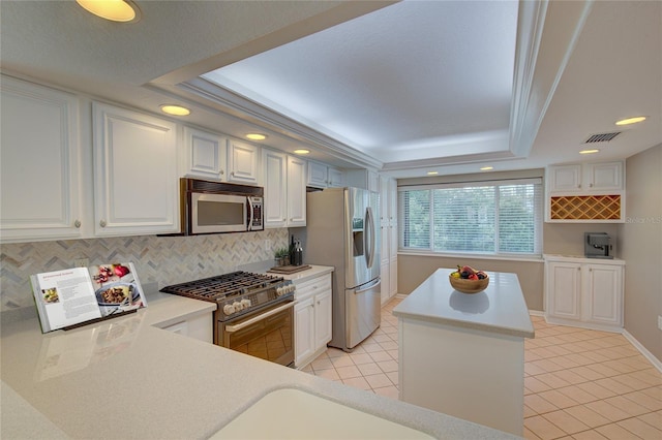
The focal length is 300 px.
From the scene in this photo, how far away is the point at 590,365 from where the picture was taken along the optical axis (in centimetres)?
296

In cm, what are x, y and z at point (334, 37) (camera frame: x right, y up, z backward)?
(2, 104, -170)

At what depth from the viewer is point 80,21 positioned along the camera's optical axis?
3.38ft

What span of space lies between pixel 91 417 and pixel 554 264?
4.92 metres

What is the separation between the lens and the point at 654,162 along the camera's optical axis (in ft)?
9.81

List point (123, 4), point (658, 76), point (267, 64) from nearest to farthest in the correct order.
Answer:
1. point (123, 4)
2. point (658, 76)
3. point (267, 64)

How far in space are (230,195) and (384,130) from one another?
196cm

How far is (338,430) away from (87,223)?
166cm

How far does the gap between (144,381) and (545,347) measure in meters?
3.98

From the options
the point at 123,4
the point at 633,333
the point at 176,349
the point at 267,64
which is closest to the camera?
the point at 123,4

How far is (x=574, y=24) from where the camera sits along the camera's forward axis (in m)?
1.15

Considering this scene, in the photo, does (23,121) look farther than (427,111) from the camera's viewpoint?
No

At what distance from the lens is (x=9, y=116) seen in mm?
1366

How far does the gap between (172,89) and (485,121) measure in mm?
2942

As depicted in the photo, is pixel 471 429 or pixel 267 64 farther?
pixel 267 64

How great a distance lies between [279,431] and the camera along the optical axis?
3.00ft

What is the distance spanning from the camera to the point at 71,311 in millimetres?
1543

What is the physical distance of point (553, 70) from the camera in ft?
4.91

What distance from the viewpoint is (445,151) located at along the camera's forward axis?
418cm

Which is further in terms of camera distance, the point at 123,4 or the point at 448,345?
the point at 448,345

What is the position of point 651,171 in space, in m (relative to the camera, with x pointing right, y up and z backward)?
(3.27, 0.49, -3.05)

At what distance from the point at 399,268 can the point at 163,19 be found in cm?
508

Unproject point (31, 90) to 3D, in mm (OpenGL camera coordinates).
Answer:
(-1440, 624, -1438)
